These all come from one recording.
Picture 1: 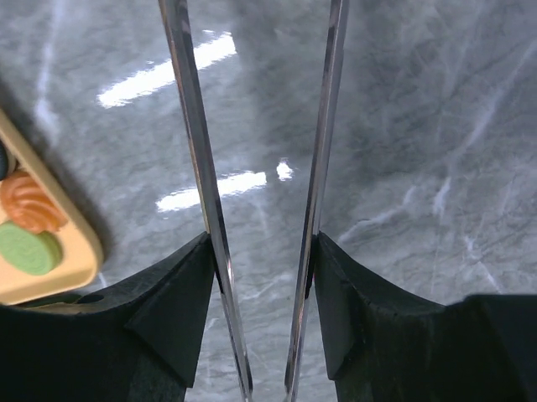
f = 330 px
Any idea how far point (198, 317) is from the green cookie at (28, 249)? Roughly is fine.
175 mm
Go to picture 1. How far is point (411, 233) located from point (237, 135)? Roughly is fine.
108 mm
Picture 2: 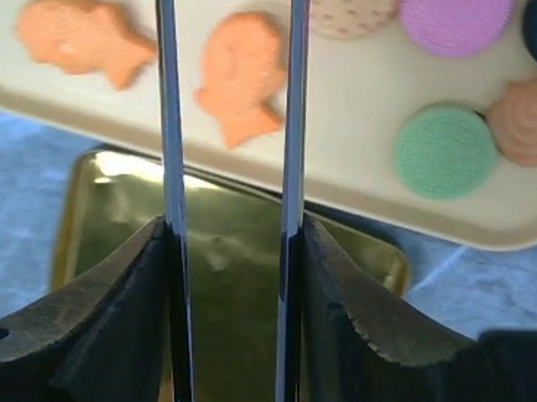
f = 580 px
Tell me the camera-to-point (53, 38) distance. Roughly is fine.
249 mm
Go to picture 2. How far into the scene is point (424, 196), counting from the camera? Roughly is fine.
264 mm
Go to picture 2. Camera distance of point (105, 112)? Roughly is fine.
276 mm
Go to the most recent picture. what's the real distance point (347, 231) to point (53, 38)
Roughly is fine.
164 mm
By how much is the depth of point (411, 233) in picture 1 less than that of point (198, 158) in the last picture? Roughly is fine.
93 mm
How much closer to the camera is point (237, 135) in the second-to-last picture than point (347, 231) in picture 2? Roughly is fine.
115 mm
